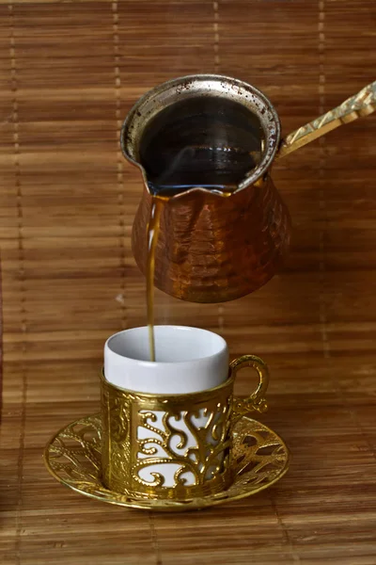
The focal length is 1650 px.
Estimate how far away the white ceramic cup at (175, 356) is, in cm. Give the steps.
Opposite edges: (103, 360), (229, 360)
Physical size ≈ 5.5 cm
Apparent size = 229 - 103 = 126 px
Depth = focal length × physical size / apparent size = 1650 × 5.5 / 126 = 72.0 cm
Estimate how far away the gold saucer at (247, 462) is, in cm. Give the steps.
Opposite edges: (45, 460), (288, 463)
Physical size ≈ 11.0 cm
Apparent size = √((288 - 45)² + (463 - 460)²) = 243 px
Depth = focal length × physical size / apparent size = 1650 × 11.0 / 243 = 74.7 cm
